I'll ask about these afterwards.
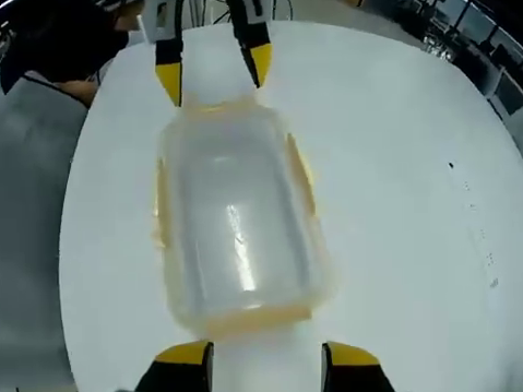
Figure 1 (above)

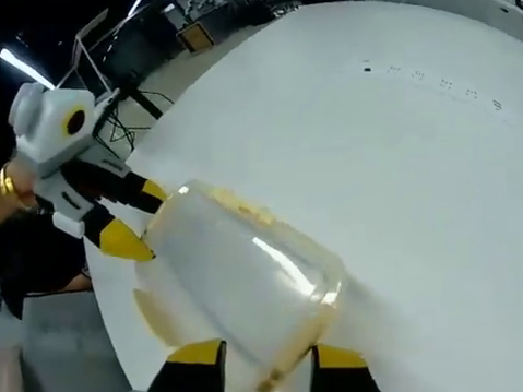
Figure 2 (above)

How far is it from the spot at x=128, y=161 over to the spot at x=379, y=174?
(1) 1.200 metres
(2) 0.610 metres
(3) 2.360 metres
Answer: 2
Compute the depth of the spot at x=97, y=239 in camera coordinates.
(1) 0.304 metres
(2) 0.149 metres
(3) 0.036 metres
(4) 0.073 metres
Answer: 2
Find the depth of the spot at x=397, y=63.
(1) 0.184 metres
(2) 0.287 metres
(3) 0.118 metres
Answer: 2
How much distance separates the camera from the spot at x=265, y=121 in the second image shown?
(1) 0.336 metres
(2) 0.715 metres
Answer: 1
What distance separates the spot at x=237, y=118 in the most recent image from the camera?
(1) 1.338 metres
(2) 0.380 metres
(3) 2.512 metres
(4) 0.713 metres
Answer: 2
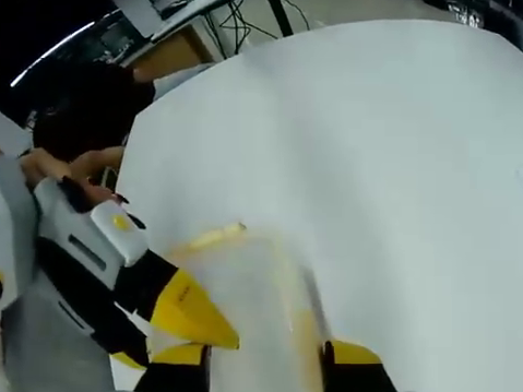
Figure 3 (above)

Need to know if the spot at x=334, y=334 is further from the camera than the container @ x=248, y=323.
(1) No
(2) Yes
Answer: 1
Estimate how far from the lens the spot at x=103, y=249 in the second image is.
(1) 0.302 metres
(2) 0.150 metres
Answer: 2
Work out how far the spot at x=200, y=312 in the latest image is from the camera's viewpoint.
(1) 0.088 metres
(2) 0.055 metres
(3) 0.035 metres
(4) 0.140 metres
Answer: 1
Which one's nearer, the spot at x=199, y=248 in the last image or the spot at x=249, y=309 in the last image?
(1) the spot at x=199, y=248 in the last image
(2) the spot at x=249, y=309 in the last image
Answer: 2
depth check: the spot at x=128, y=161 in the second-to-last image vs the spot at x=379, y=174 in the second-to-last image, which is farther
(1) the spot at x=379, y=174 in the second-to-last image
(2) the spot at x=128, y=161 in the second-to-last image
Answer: 2
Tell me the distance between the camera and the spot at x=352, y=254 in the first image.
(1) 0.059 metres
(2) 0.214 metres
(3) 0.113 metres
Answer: 2
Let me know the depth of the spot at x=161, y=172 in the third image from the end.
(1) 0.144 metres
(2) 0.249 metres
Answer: 2
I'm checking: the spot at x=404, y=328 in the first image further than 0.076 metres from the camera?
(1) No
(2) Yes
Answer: 2
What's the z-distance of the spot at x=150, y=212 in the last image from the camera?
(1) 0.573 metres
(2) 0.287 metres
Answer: 2
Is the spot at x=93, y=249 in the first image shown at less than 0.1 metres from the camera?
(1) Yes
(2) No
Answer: 2
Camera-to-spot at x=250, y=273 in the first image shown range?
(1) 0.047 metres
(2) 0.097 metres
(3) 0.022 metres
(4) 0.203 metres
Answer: 4
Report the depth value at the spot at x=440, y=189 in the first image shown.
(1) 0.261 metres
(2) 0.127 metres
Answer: 1
